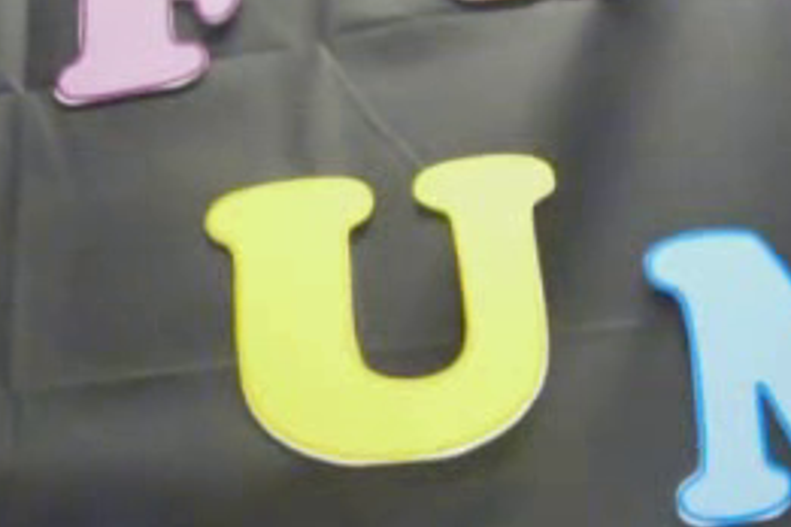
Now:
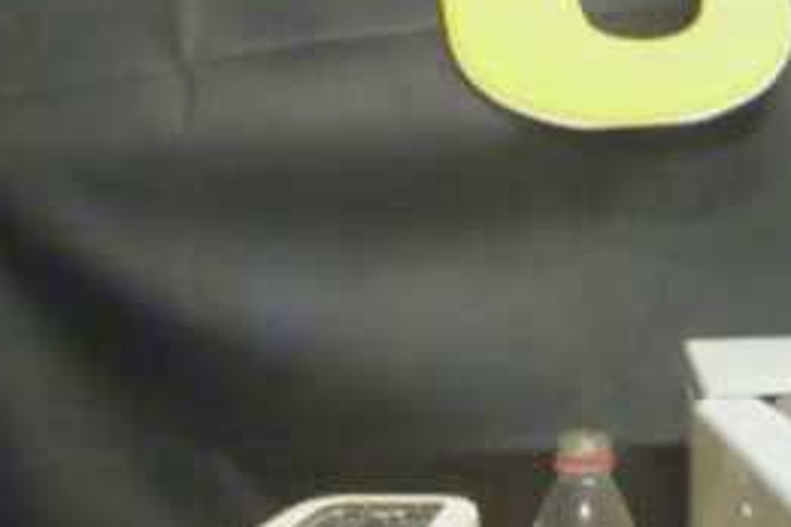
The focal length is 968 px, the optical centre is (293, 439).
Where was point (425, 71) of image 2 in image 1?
[221, 407]
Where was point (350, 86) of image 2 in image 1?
[155, 420]
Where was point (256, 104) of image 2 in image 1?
[71, 430]
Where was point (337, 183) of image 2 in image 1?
[139, 506]
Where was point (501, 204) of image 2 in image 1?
out of view
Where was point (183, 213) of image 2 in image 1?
[7, 526]
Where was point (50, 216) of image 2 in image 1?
out of view
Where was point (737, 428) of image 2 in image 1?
out of view
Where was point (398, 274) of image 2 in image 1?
out of view
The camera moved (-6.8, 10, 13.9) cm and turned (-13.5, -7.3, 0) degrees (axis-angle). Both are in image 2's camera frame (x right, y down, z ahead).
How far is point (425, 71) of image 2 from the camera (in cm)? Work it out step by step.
Match in image 1: (221, 407)
Lens distortion: too large to triangulate
Estimated depth ≈ 77.7 cm
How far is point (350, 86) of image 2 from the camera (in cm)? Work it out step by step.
Match in image 1: (155, 420)
Lens distortion: too large to triangulate
Estimated depth ≈ 79.4 cm
